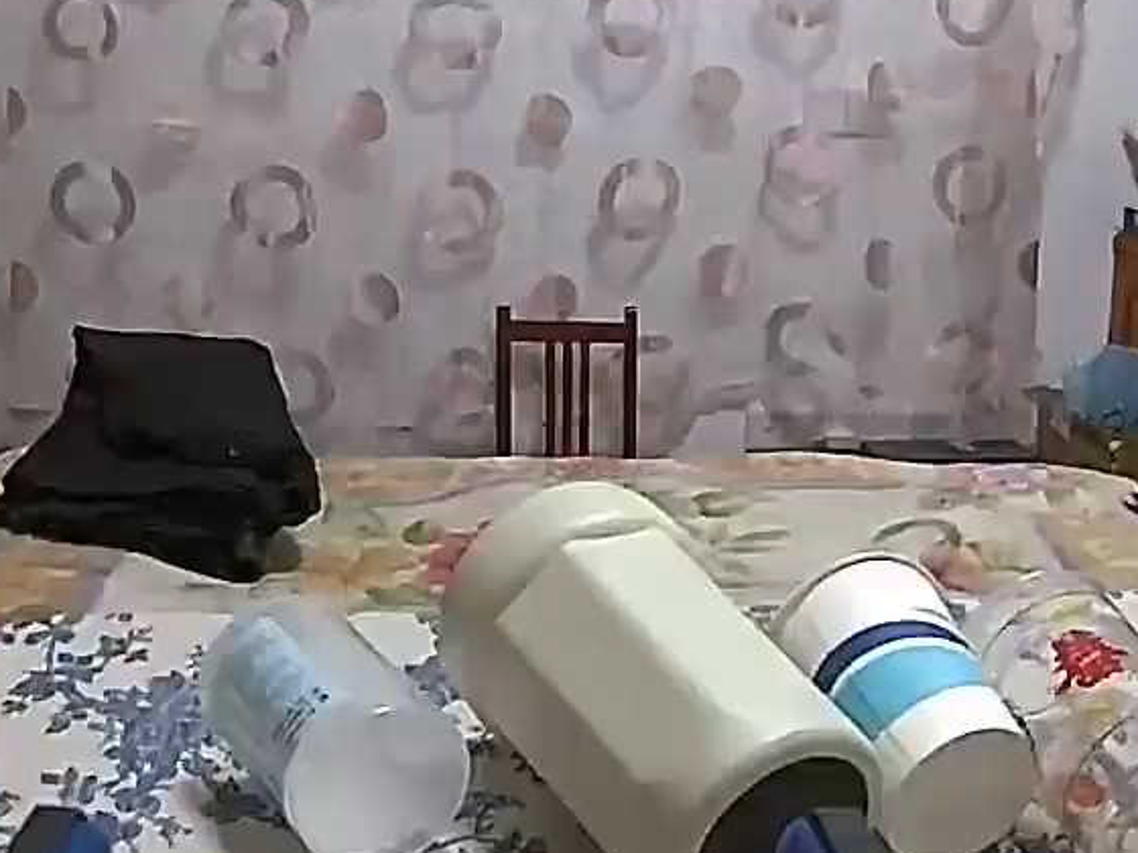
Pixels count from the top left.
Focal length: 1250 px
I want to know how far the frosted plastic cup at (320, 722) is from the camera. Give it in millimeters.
Estimated at 333 mm.
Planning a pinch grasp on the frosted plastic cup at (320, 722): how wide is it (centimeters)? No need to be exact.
Roughly 5 cm.
